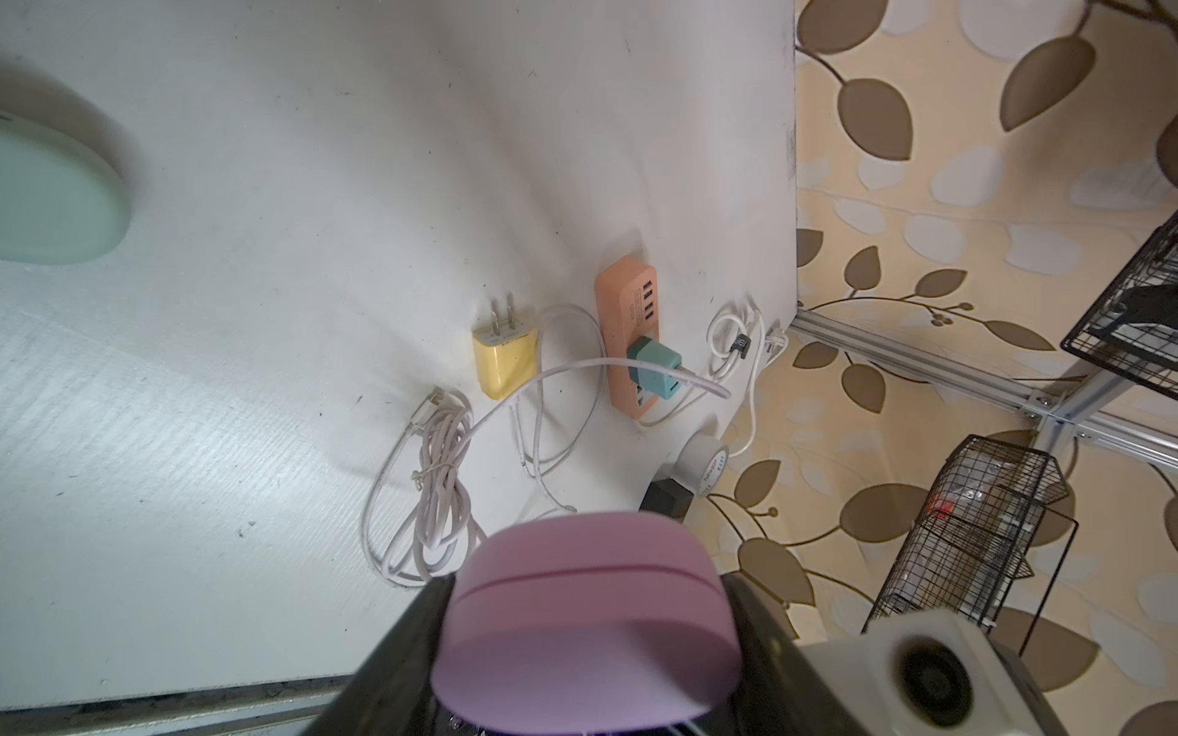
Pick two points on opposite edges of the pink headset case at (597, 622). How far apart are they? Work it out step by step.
Actual span ~ 5.2 cm
Opposite edges: (442, 629), (731, 617)
Span in the image = sqrt((731 - 442)**2 + (629 - 617)**2) = 289 px
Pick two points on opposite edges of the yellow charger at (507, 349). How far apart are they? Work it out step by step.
Actual span ~ 4.3 cm
Opposite edges: (475, 354), (536, 346)
Span in the image = sqrt((536 - 475)**2 + (354 - 346)**2) = 62 px
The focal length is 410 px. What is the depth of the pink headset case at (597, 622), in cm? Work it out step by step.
Distance from the camera = focal length * actual span / span in the image = 410 * 5.2 / 289 = 7.4 cm
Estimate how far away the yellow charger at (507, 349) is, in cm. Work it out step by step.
Distance from the camera = focal length * actual span / span in the image = 410 * 4.3 / 62 = 28.4 cm
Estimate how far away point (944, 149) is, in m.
0.465
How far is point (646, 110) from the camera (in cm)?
32.5
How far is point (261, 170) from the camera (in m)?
0.175
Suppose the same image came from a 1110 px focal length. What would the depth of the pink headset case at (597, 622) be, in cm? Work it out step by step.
Distance from the camera = focal length * actual span / span in the image = 1110 * 5.2 / 289 = 20.0 cm
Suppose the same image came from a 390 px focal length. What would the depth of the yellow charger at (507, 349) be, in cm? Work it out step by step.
Distance from the camera = focal length * actual span / span in the image = 390 * 4.3 / 62 = 27.0 cm
